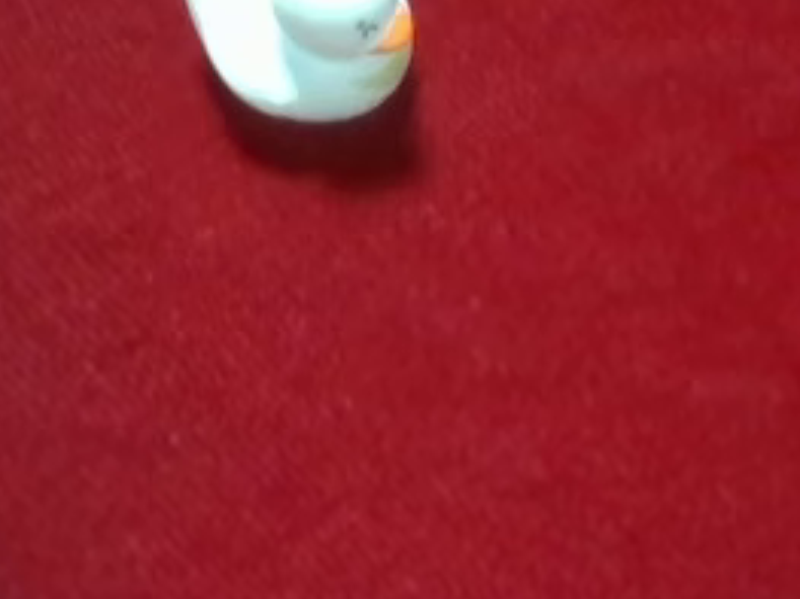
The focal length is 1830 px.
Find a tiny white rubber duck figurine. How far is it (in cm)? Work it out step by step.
Position in the image: (302, 13)
Opposite edges: (193, 19), (412, 19)
Span in pixels = 412 - 193 = 219 px
Real span ≈ 4.8 cm
Depth = focal length × real span / span in pixels = 1830 × 4.8 / 219 = 40.1 cm
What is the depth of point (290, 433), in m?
0.387
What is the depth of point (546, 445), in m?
0.388
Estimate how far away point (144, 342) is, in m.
0.392
